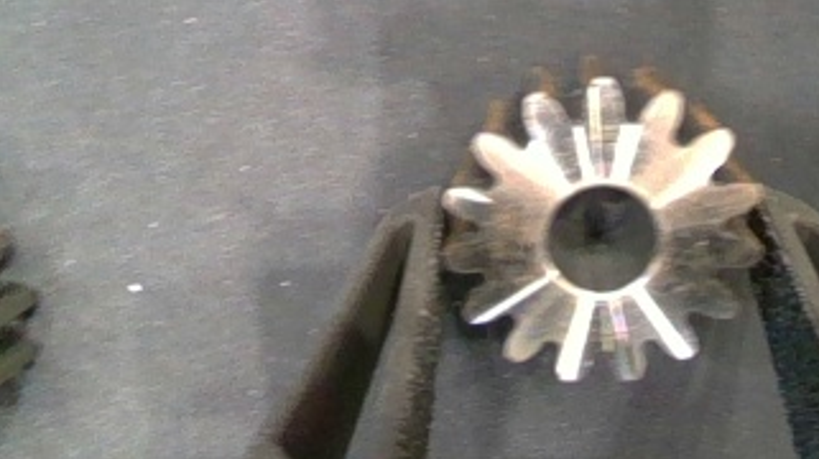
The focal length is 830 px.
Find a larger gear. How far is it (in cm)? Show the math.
Position in the image: (600, 246)
Opposite edges: (598, 75), (609, 360)
Apparent size = √((609 - 598)² + (360 - 75)²) = 285 px
True size ≈ 3.7 cm
Depth = focal length · true size / apparent size = 830 · 3.7 / 285 = 10.8 cm
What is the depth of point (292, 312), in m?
0.14
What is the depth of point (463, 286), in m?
0.13
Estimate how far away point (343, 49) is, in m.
0.12
